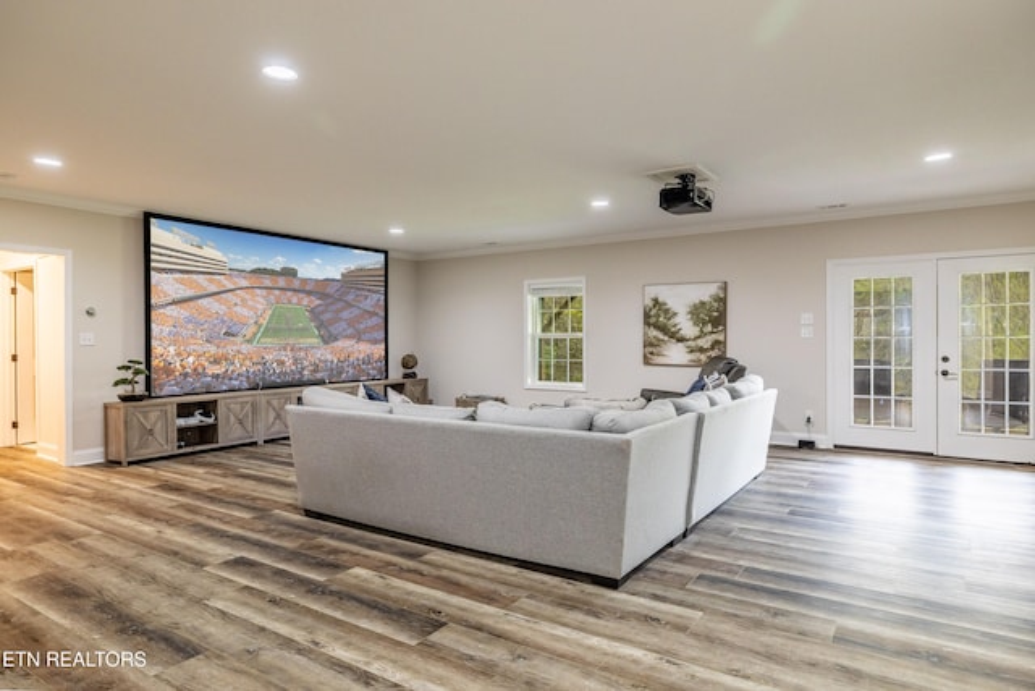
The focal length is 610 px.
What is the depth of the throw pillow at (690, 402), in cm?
374.4
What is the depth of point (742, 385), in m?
4.848
